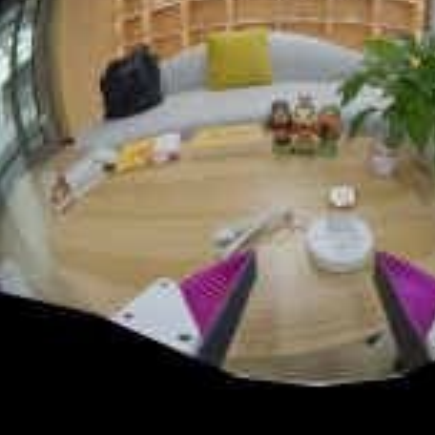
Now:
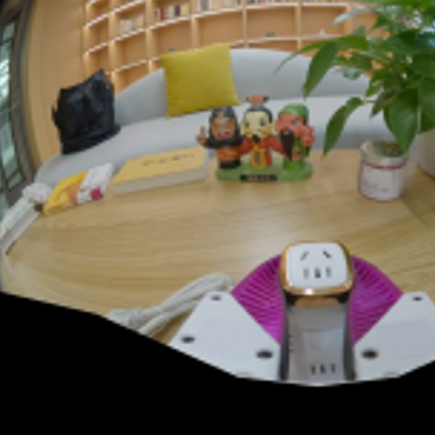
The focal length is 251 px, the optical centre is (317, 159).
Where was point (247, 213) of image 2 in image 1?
[296, 174]
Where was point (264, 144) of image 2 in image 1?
[308, 130]
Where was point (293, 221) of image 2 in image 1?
[325, 181]
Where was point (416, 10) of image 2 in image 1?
[419, 55]
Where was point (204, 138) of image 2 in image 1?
[267, 122]
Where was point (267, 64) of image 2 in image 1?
[301, 49]
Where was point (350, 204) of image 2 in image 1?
[361, 175]
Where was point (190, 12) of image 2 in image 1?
out of view
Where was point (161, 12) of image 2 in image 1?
out of view
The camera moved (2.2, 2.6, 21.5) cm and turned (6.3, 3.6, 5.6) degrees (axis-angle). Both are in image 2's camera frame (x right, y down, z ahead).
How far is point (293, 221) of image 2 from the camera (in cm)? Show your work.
Same point in image 1: (325, 181)
Lens distortion: small
With the camera's turn undone = (325, 181) rotated by (-6.3, -3.6, -5.6) degrees = (313, 209)
Disparity in x = 313 - 293 = 20 px
Pixels from centre = 313 - 317 = -4 px
Depth = (focal length * move right - pixels from centre * move ahead) / disparity = (251 * 2.2 - (-4) * 21.5) / 20 = (552.2 - (-86)) / 20 = 638.2 / 20 = 31.9 cm
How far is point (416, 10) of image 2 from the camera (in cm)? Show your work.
Same point in image 1: (419, 55)
Lens distortion: too large to triangulate
Depth by eye: about 27.2 cm
